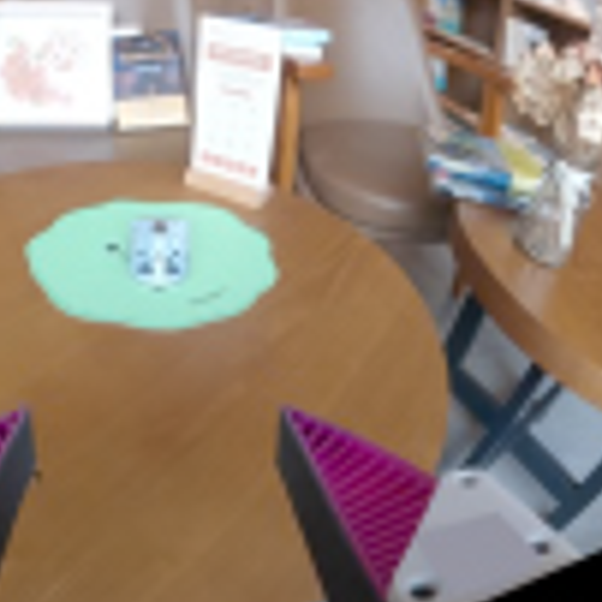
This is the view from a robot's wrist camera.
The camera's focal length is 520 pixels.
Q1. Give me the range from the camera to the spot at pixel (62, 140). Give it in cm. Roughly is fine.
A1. approx. 90 cm

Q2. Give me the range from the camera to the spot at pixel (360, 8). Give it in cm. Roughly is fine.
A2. approx. 119 cm

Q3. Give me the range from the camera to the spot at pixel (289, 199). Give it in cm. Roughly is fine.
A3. approx. 66 cm

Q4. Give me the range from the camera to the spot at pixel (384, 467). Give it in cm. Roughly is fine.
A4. approx. 13 cm

